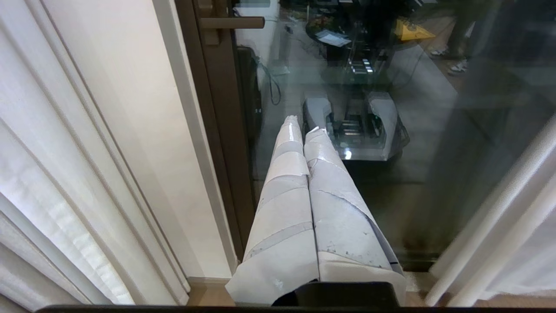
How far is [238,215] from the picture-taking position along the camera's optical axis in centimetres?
104.9

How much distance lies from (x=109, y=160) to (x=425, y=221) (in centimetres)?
105.5

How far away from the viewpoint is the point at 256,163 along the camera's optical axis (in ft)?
2.867

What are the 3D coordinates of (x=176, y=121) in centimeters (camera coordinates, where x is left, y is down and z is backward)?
(22.9, -9.9, -63.9)

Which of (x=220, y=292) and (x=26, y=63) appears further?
(x=220, y=292)

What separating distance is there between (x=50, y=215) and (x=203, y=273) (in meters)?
0.736

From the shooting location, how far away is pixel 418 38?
0.577m

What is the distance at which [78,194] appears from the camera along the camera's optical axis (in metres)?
0.581

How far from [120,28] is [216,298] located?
1091 millimetres

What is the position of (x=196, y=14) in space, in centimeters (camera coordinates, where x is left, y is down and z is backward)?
(15.7, -29.4, -54.6)

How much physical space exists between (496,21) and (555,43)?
0.473 ft

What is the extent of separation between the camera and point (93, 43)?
20.12 inches

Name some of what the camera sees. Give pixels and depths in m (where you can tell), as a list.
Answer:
- glass (434, 152)
- door handle (233, 22): 0.542 m

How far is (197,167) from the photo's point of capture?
0.744 metres

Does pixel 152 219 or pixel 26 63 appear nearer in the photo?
pixel 26 63

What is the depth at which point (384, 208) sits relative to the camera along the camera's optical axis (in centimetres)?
101.6

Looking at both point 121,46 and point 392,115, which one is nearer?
point 121,46

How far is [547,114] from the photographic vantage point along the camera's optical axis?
2.282 ft
